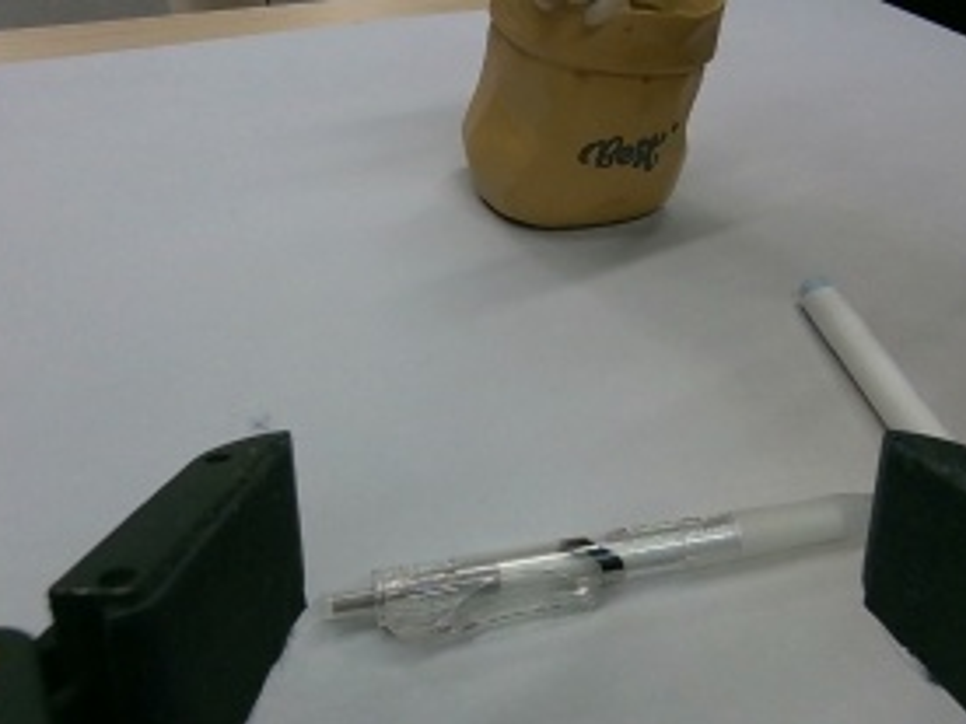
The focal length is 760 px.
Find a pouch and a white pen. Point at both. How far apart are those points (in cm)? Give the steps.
Pouch: pixel (589, 106), depth ≈ 24.7 cm
White pen: pixel (873, 362), depth ≈ 23.3 cm
Offset in the image plane ≈ 12.1 cm
Depth offset = 24.7 - 23.3 = 1.4 cm
Total distance = √(offset in the image plane² + depth offset²) = √(12.1² + 1.4²) = 12.2 cm
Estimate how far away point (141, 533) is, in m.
0.071
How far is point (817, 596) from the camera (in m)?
0.182
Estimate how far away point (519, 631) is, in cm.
16.5
